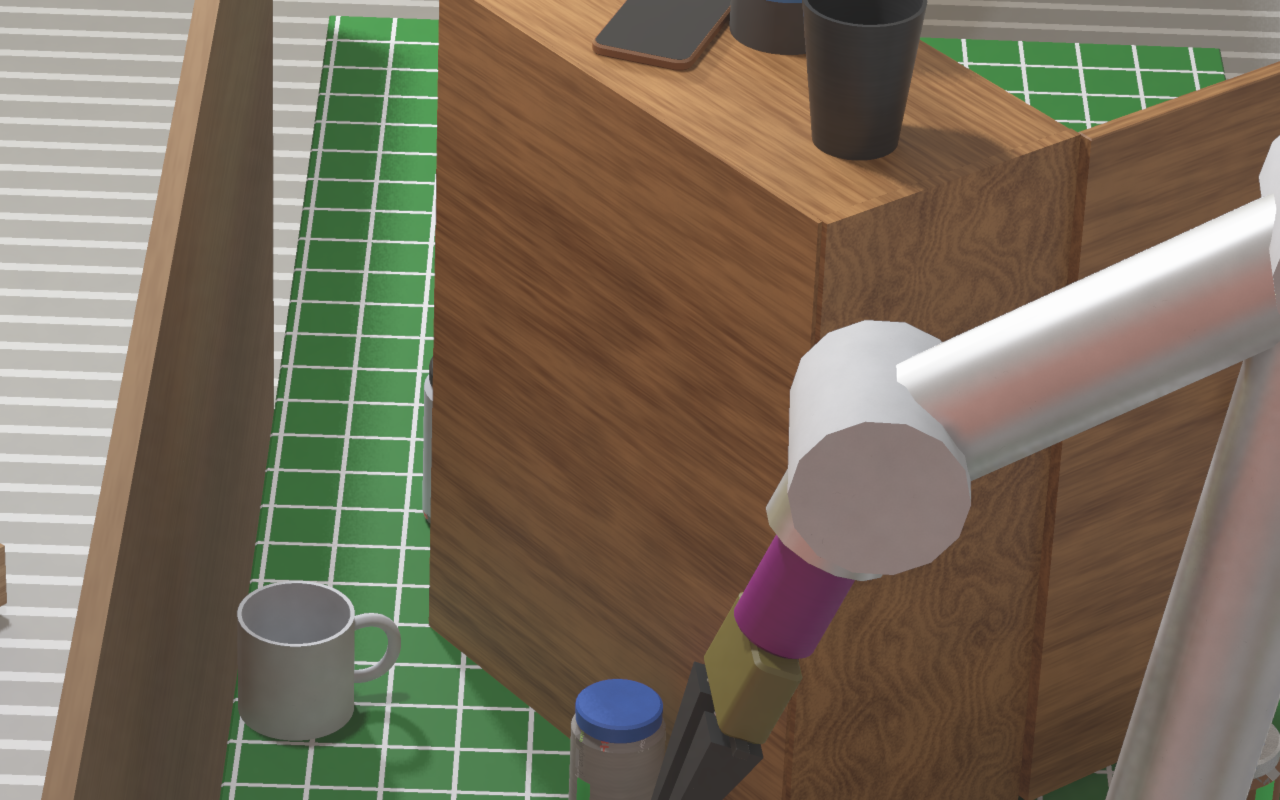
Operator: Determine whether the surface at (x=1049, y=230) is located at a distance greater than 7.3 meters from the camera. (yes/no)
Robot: No.
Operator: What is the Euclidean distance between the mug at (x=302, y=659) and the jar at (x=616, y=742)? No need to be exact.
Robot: Roughly 0.3 meters in a straight line.
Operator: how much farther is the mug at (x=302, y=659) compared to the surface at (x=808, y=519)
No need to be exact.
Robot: It's 0.7 meters farther away.
